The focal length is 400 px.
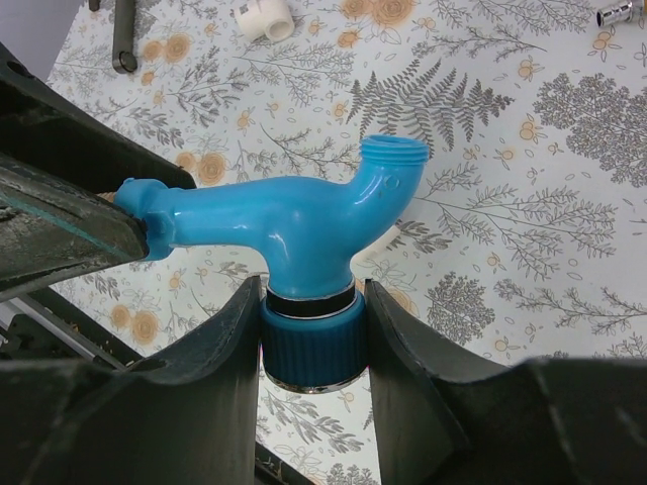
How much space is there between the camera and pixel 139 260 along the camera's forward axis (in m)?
0.120

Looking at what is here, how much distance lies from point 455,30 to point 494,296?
260 millimetres

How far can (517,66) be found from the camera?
0.362 metres

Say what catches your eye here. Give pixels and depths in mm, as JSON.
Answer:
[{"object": "bent spout", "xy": [389, 167], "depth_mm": 110}]

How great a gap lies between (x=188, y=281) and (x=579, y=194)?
398mm

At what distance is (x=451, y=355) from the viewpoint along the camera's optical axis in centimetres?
8.0

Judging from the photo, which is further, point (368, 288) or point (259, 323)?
point (368, 288)

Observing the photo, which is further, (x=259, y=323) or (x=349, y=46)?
(x=349, y=46)

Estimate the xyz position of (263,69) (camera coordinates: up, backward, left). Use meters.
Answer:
(0.203, -0.458, 0.068)

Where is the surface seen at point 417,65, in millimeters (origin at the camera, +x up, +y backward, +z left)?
(179, -395, -96)

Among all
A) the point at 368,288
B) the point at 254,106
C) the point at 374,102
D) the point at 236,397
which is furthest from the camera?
the point at 254,106

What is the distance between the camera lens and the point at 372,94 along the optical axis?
40.7 centimetres

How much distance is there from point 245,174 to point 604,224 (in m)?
0.347

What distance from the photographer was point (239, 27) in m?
0.479

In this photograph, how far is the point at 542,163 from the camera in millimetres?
343

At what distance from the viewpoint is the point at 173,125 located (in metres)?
0.493

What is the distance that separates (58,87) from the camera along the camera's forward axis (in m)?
0.579

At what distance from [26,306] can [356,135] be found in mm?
497
